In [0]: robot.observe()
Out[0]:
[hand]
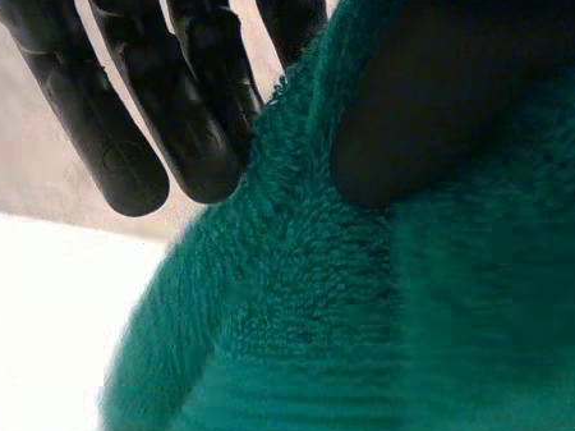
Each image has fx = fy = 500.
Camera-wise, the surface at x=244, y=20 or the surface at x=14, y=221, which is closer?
The surface at x=244, y=20 and the surface at x=14, y=221 differ in depth, and the closer of them is the surface at x=14, y=221.
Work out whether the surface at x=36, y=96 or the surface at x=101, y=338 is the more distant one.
For the surface at x=36, y=96 versus the surface at x=101, y=338, the deeper object is the surface at x=36, y=96.
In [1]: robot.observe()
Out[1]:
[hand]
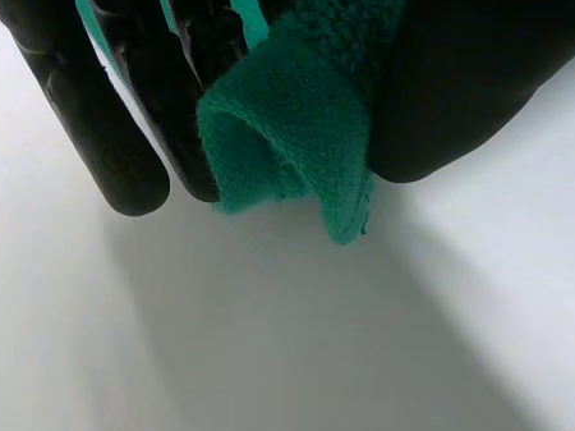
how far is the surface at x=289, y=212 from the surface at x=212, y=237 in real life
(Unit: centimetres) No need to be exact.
As the crow flies, the surface at x=212, y=237 to the surface at x=289, y=212 is 3 cm.
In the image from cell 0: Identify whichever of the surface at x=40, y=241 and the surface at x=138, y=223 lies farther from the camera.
When the surface at x=40, y=241 and the surface at x=138, y=223 are compared by camera distance, the farther is the surface at x=138, y=223.
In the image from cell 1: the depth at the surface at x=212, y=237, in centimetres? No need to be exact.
From the look of it, the surface at x=212, y=237 is 18 cm from the camera.
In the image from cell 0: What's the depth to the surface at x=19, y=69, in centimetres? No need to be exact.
Relative to the camera, the surface at x=19, y=69 sits at a depth of 54 cm.
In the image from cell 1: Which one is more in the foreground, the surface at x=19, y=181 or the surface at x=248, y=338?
Between the surface at x=19, y=181 and the surface at x=248, y=338, the one more in the foreground is the surface at x=248, y=338.
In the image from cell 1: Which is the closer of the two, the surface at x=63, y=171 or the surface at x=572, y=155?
Checking the surface at x=63, y=171 against the surface at x=572, y=155, the one with less depth is the surface at x=572, y=155.
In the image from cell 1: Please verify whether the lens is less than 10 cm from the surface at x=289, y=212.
no
